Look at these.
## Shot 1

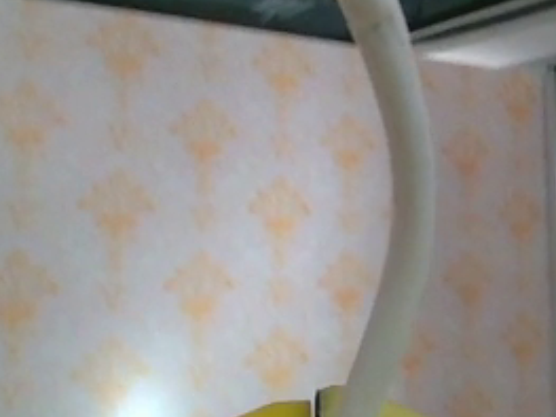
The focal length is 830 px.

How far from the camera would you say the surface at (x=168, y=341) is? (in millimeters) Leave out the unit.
665
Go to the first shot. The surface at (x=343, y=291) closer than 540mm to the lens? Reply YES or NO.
NO.
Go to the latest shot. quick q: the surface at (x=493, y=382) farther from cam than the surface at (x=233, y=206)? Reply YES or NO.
YES.
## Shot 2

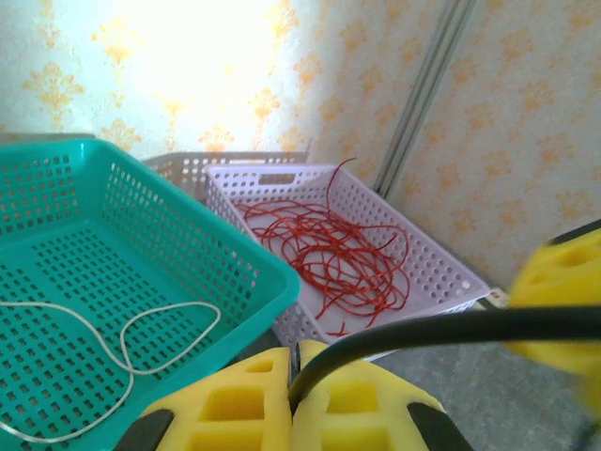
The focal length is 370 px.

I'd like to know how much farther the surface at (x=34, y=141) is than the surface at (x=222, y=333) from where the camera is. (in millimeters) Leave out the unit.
63
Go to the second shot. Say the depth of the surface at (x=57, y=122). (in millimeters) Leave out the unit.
451
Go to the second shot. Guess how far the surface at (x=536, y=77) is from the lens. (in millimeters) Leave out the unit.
593
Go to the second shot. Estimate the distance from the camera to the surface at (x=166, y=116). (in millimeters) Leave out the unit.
520
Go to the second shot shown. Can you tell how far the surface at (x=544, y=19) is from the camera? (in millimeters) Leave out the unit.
576
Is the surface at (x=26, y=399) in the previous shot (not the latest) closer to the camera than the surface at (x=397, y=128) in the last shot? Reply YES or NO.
YES.
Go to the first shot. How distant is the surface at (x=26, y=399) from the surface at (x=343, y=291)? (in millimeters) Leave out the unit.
279
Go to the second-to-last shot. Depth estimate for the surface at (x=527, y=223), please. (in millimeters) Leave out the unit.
859
